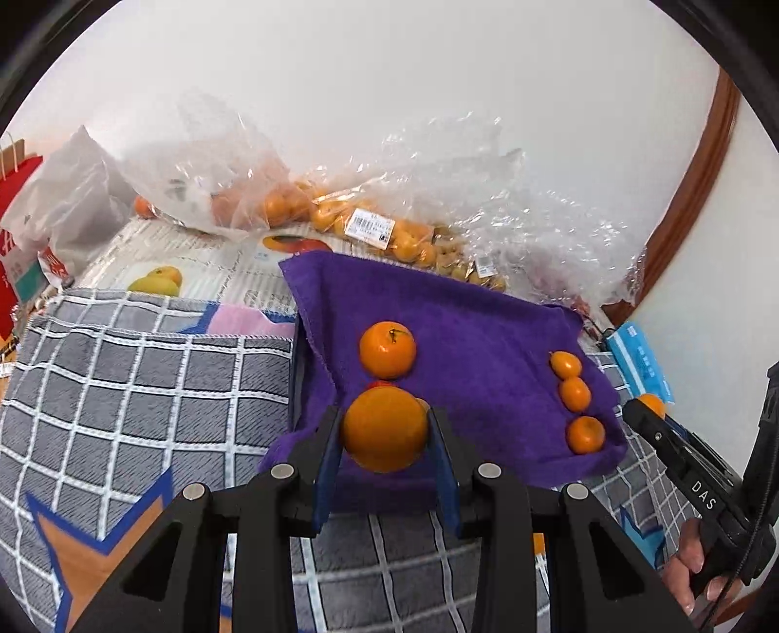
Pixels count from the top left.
Prompt: If the image is revealed gradually from the bottom up, which of the small yellow fruit at (x=158, y=284) or the orange at (x=385, y=425) appears first?
Response: The orange.

Prompt: Excluding the object nearer the left edge of the view, which one remains, the orange at (x=385, y=425) or the small yellow fruit at (x=158, y=284)?
Response: The orange.

Prompt: By the rule that equal-sized things look smaller with distance, which of two equal-sized objects at these positions would seem smallest, the small yellow fruit at (x=158, y=284) or the orange at (x=385, y=425)?
Response: The small yellow fruit.

